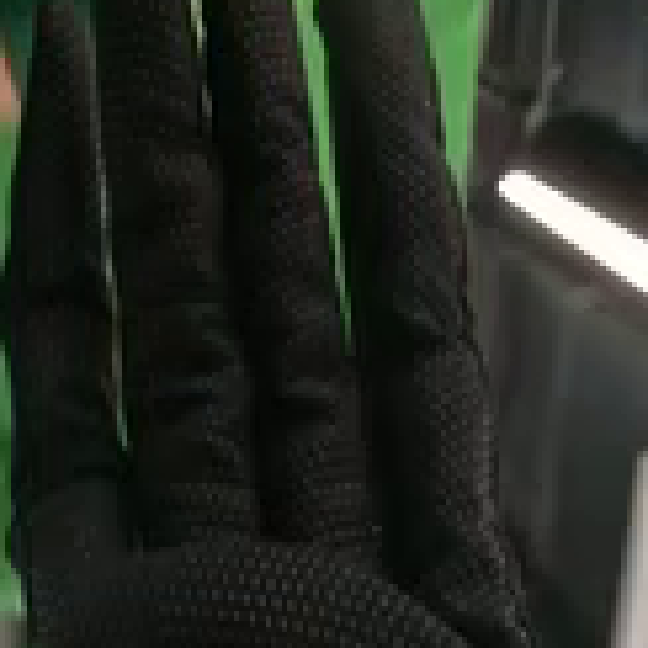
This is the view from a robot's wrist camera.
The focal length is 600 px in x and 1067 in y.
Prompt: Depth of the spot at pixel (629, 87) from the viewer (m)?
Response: 2.0 m.

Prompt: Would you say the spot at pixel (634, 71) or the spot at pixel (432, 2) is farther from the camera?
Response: The spot at pixel (634, 71).

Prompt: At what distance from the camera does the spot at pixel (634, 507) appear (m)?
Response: 2.0 m.

